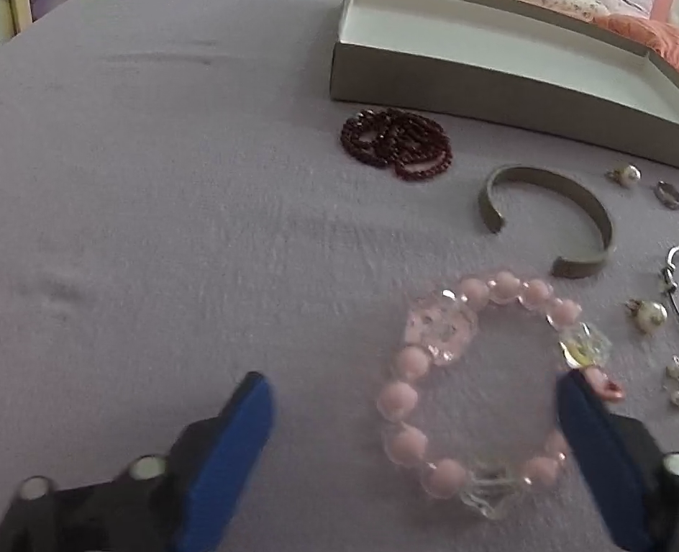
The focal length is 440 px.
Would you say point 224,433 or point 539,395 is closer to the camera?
point 224,433

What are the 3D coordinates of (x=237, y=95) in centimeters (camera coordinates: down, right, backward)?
(-10.0, -6.0, -23.1)

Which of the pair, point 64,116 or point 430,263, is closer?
point 430,263

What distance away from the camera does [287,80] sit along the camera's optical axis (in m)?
0.244

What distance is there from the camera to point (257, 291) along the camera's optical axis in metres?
0.151

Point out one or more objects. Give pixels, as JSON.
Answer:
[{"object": "pink bead bracelet", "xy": [476, 379]}]

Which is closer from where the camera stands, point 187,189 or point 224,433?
point 224,433

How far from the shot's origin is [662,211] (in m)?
0.204

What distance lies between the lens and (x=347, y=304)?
0.494ft

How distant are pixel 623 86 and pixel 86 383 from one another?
17.44 inches

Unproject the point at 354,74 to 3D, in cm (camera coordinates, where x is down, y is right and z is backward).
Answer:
(-10.7, 0.5, -21.9)

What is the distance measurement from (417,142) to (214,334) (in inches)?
5.27

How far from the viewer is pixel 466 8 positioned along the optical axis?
350mm

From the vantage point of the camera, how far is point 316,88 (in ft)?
0.791

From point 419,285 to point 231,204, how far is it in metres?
0.082

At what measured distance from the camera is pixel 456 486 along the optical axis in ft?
0.354

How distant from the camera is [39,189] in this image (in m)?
0.176

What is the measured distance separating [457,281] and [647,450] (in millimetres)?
100
